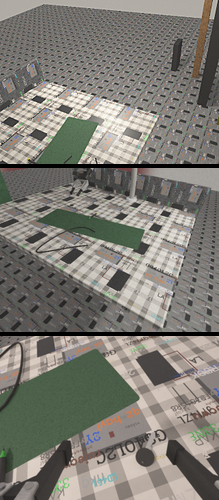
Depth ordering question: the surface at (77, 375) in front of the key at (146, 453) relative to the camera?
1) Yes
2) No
2
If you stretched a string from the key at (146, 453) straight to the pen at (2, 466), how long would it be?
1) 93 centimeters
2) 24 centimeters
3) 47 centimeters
2
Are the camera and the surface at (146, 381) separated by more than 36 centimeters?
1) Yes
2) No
2
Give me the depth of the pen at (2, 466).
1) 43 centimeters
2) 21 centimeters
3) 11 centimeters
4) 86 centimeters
2
